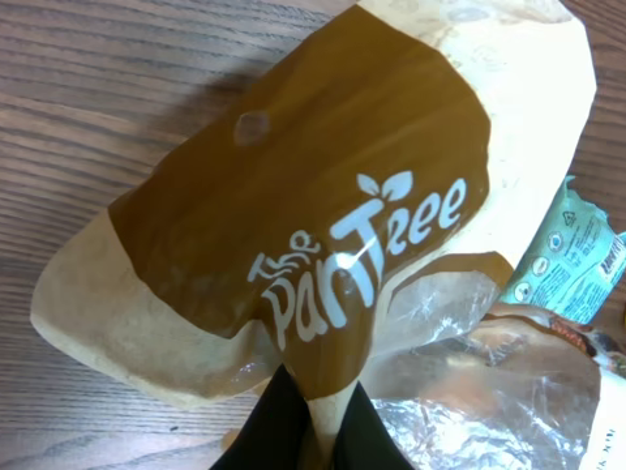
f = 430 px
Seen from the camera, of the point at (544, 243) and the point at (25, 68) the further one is the point at (544, 243).
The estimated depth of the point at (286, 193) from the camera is three inches.
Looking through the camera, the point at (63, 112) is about seven inches away.
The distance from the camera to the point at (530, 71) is three inches.
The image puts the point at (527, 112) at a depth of three inches.
